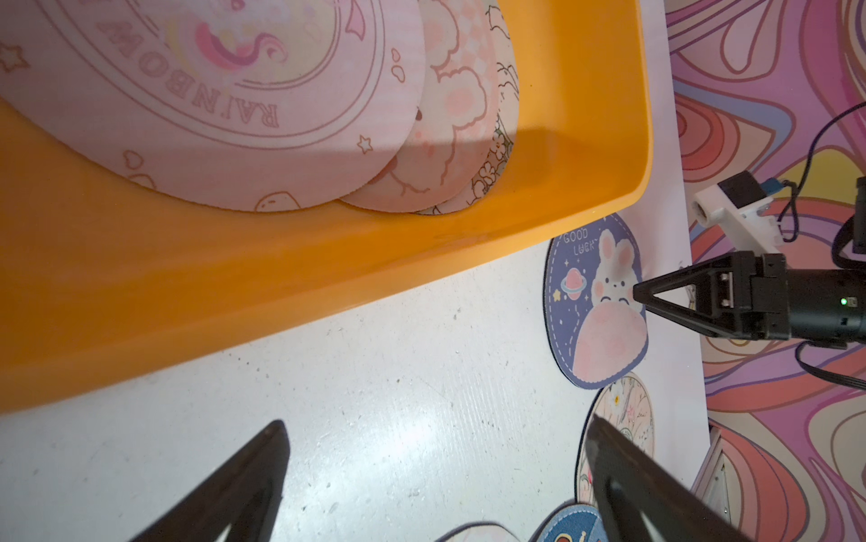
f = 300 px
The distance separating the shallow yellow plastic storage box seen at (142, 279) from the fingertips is 11.8 cm.
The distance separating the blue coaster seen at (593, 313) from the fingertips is 26.5 cm.
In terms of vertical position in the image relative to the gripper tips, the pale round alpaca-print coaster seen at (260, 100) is further up.
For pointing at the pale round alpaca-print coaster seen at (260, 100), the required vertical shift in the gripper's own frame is up.
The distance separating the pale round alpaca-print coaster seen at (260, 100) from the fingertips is 14.2 cm.
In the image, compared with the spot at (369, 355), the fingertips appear lower.
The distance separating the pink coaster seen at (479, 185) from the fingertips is 15.6 cm.
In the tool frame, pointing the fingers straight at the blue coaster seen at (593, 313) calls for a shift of 16.3 cm to the right and 8.8 cm down.
